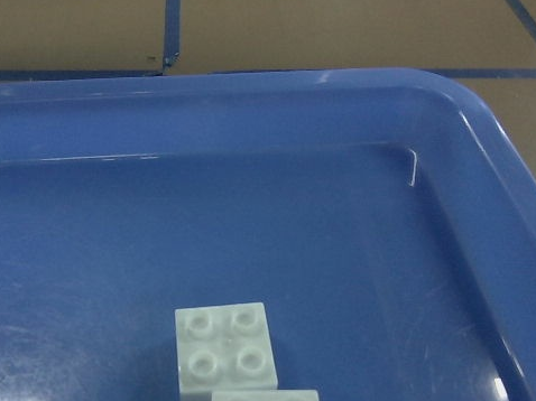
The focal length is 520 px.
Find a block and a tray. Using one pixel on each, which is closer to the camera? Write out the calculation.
Block: at (221, 339), depth ≈ 17.5 cm
Tray: at (47, 218), depth ≈ 23.3 cm
Depths: 17.5 < 23.3
Closer: block
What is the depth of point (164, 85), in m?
0.245
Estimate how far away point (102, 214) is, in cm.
23.6
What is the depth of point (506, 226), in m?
0.206
